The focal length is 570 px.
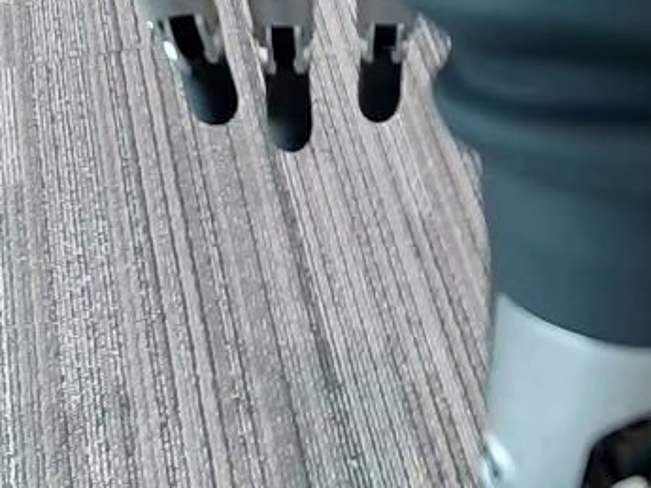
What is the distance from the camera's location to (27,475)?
0.375 meters

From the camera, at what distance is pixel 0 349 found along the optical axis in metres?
0.401

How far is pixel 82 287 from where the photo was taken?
415 mm

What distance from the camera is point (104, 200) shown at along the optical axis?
44.0 centimetres

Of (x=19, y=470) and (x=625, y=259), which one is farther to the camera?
(x=19, y=470)

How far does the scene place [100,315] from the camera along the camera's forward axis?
16.06 inches

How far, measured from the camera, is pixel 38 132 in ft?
1.510

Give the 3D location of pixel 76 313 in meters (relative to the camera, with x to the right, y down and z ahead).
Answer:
(-0.173, 0.049, 0.409)

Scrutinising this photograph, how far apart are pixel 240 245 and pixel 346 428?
0.150 m

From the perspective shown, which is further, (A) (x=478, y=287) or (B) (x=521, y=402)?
(A) (x=478, y=287)

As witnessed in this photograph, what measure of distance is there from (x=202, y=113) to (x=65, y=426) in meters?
0.288

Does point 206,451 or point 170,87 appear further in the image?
point 170,87

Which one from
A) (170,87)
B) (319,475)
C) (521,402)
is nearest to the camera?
(521,402)

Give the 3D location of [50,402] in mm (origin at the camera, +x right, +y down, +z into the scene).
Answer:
(-181, 105, 389)

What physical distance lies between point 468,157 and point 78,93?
32.3 centimetres

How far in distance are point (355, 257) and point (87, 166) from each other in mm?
219

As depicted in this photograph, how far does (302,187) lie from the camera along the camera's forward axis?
0.446 metres

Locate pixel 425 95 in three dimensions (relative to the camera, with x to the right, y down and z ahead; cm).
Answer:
(8.6, -12.8, 48.5)

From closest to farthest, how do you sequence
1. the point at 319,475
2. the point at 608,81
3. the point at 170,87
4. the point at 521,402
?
the point at 608,81
the point at 521,402
the point at 319,475
the point at 170,87

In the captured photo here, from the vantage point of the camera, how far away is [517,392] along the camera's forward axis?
6.8cm

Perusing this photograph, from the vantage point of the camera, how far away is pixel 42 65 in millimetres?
483

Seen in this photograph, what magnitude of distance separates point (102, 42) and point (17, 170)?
13.2 centimetres

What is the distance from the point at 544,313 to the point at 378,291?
35.5 cm
